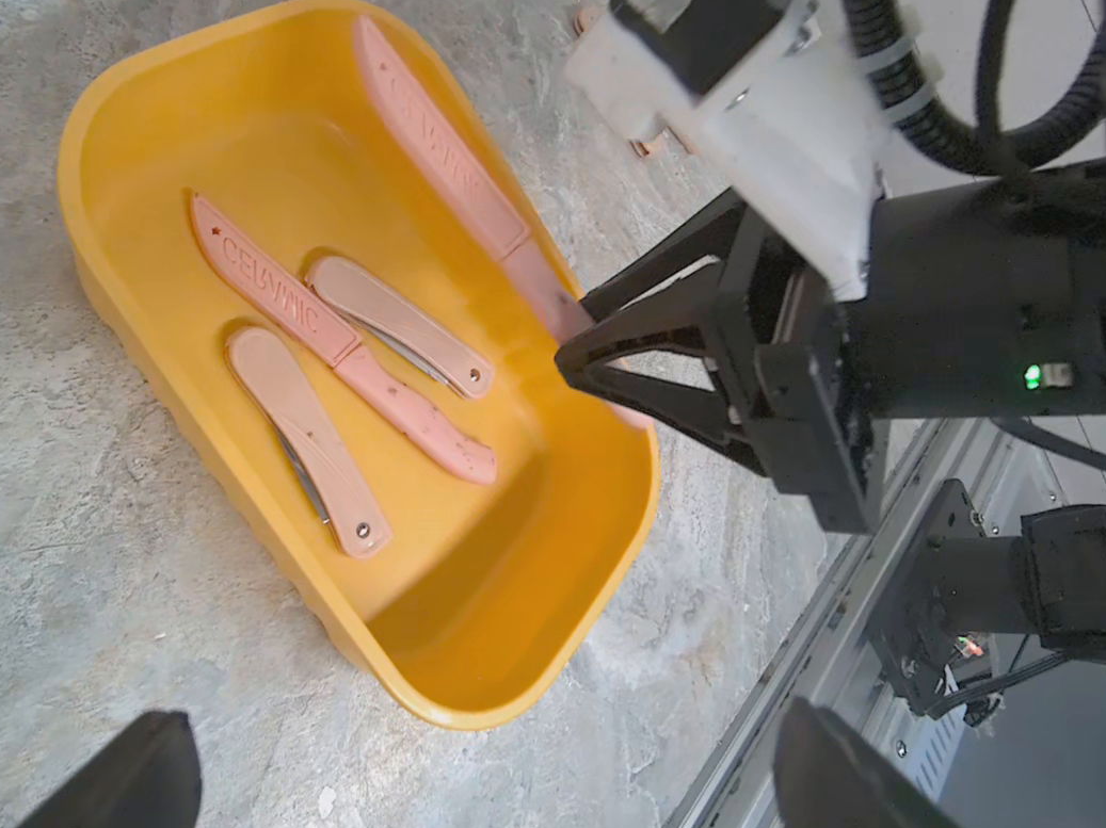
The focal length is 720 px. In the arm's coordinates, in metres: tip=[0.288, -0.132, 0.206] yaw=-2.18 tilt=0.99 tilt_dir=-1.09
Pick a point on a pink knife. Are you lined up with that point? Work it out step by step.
Pink knife: at (233, 254)
Going straight down, the gripper lands at: (167, 663)
Gap right in the image ≈ 0.000 m
Gap up in the image ≈ 0.139 m
Image right, in the arm's axes = (cos(yaw), sin(yaw)) = (cos(-2.18), sin(-2.18)) = (-0.572, -0.820)
Image up, in the arm's axes = (-sin(yaw), cos(yaw)) = (0.820, -0.572)
Move = gap right × image right + gap up × image up = 0.000 × (-0.572, -0.820) + 0.139 × (0.820, -0.572) = (0.114, -0.080) m
New position = tip + move = (0.288, -0.132) + (0.114, -0.080) = (0.402, -0.212) m
Length of the move = √(0.114² + (-0.080)²) = 0.139 m
Lined up (within 0.02 m)? 0.139 ≥ 0.02, so no
